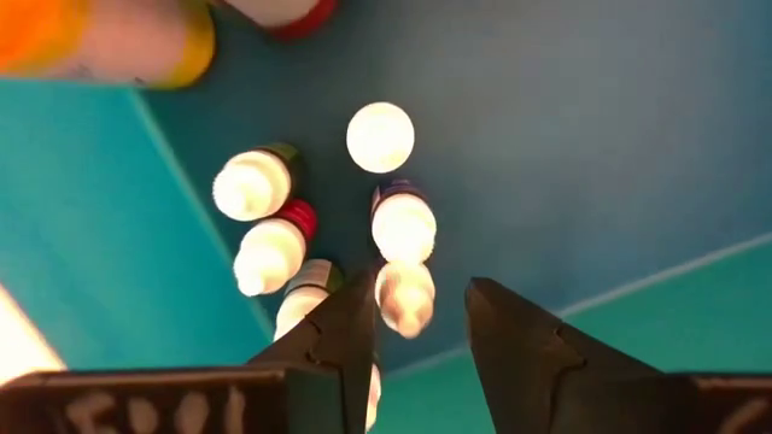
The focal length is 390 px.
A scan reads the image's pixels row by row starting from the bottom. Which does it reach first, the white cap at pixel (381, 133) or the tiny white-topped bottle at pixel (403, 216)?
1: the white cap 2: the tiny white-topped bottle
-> 2: the tiny white-topped bottle
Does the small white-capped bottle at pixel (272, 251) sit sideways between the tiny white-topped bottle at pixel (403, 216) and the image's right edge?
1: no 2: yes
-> 1: no
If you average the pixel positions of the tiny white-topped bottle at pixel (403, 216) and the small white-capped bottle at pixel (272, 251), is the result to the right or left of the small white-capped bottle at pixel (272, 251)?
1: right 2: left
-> 1: right
